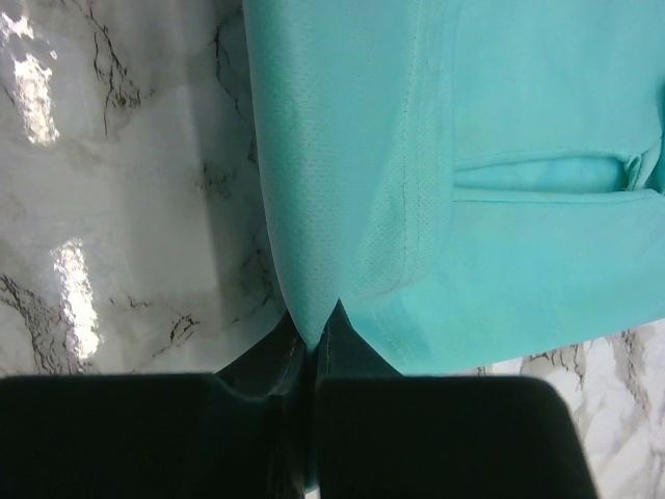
[request] the camera and the point at [280, 441] more than 10 cm apart? Return a boolean.
[reply] false
[request] How much greater is the camera distance to the point at [130, 344] than to the point at [288, 323]? Report lengths in centimetres.
[reply] 4.6
[request] Is the camera more than 34 cm away from the point at [75, 344]? Return a boolean.
[reply] false
